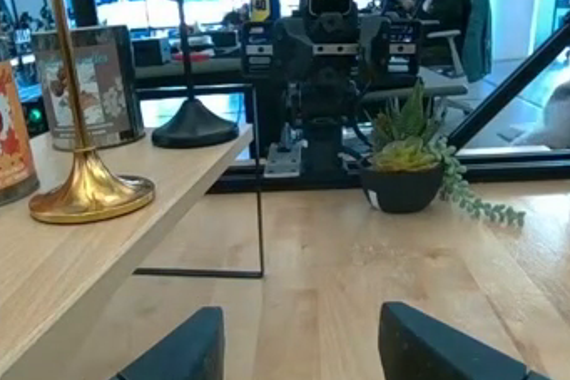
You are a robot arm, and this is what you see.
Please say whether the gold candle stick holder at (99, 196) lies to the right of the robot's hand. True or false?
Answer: false
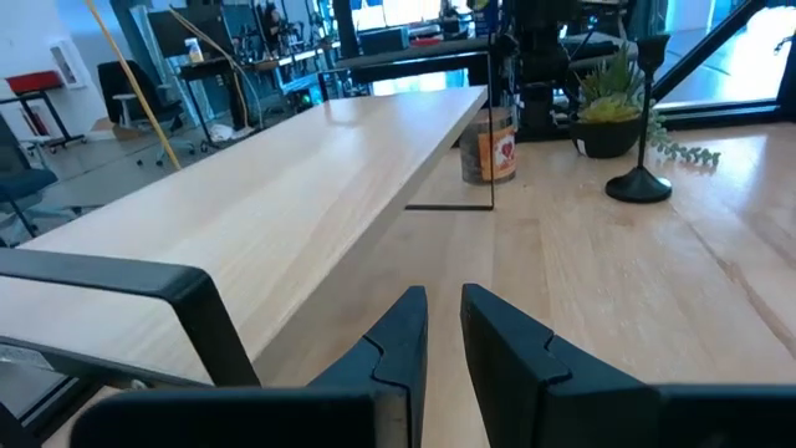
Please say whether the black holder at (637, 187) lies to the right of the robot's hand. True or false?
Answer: true
